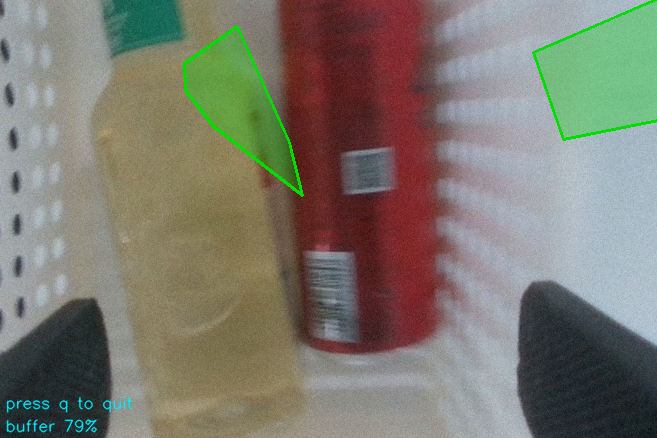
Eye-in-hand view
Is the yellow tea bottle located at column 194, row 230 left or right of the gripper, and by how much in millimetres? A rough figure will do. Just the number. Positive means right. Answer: -38
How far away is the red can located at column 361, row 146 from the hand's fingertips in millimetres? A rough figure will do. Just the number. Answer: 119
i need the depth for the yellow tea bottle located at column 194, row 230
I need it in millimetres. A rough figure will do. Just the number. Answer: 221
